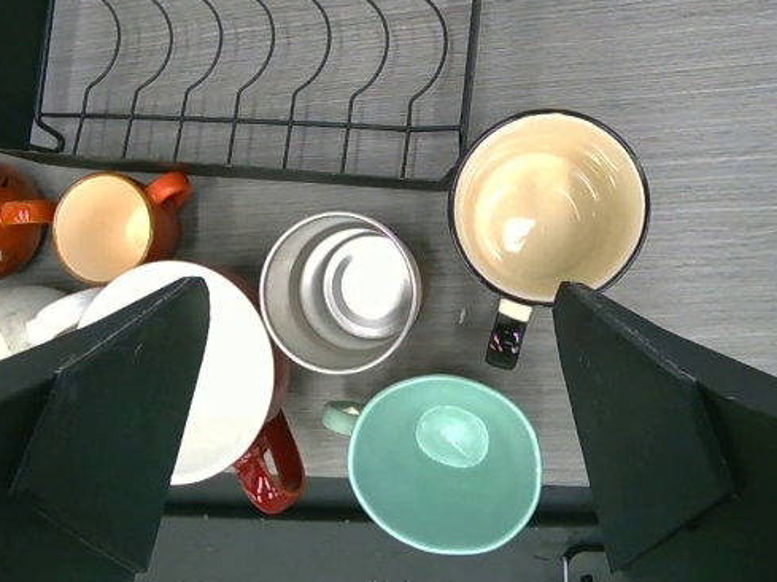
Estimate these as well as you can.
Q: If the robot collected items in top-down order as shown in the photo, which of the cream mug at (548, 199) or the teal mug at (445, 466) would be collected later?
A: The teal mug
Q: With y measured upward from the image's bottom edge, which of the cream mug at (548, 199) or the teal mug at (445, 466) comes first when sorting by y ascending?
A: The teal mug
